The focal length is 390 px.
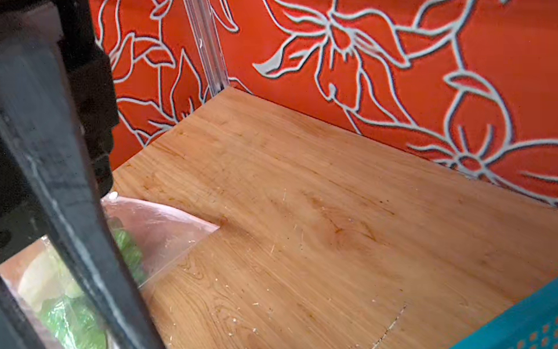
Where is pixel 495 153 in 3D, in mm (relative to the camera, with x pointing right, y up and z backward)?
(235, 17, -560)

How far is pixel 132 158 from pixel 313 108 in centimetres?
34.9

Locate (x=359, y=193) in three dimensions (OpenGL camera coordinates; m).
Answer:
(0.097, -0.027, -0.581)

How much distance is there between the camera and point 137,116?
0.790 meters

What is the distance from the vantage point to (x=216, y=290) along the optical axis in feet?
1.624

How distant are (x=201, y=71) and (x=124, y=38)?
7.57 inches

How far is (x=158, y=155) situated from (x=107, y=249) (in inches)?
27.41

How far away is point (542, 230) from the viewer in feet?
1.655

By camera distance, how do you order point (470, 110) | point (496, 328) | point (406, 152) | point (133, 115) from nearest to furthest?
point (496, 328) < point (470, 110) < point (406, 152) < point (133, 115)

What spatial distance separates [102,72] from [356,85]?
0.552m

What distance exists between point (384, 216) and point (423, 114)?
0.138 m

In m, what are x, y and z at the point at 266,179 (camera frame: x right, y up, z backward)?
(-0.026, -0.008, -0.638)

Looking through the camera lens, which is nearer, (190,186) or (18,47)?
(18,47)

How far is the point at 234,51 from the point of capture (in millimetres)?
821

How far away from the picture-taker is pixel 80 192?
78 mm

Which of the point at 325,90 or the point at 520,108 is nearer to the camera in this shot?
the point at 520,108

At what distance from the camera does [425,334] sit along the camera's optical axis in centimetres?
42.9

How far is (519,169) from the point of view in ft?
1.810

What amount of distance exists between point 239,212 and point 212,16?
1.338 ft

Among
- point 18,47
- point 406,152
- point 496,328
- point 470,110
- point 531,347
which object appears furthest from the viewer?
point 406,152

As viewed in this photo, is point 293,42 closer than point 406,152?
No

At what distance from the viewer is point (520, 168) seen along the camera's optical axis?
0.550 meters

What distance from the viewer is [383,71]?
1.990 feet
